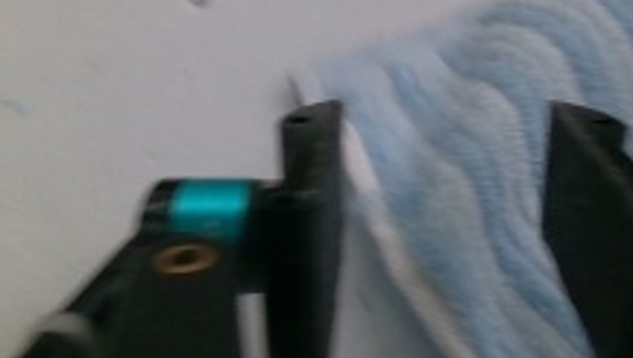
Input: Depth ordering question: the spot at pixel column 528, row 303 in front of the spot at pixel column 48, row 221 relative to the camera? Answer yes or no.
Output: yes
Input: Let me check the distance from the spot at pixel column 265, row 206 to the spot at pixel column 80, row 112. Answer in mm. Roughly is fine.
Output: approximately 100 millimetres
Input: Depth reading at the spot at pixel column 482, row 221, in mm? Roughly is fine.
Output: approximately 127 millimetres
